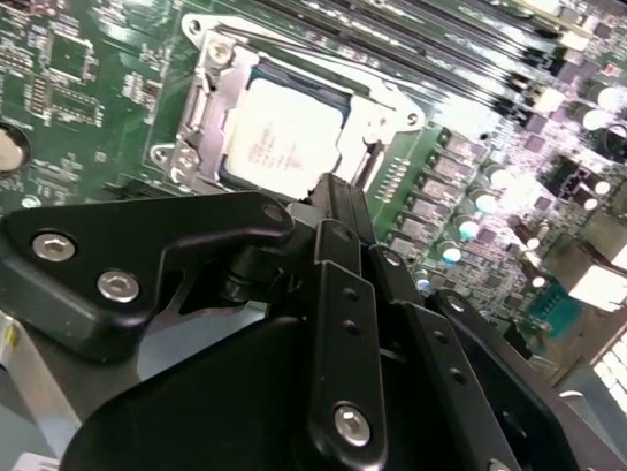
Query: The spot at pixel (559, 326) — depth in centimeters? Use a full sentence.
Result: The camera is separated from the spot at pixel (559, 326) by 22.8 cm.
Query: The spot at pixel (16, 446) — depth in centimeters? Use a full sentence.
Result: The camera is separated from the spot at pixel (16, 446) by 14.1 cm.
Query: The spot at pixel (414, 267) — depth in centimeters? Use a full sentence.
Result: The camera is separated from the spot at pixel (414, 267) by 22.5 cm.
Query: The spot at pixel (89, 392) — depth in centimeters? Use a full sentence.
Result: The camera is separated from the spot at pixel (89, 392) by 6.4 cm.
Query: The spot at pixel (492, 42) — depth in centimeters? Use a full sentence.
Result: The camera is separated from the spot at pixel (492, 42) by 17.4 cm.
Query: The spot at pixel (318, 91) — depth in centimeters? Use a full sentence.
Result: The camera is separated from the spot at pixel (318, 91) by 18.1 cm.
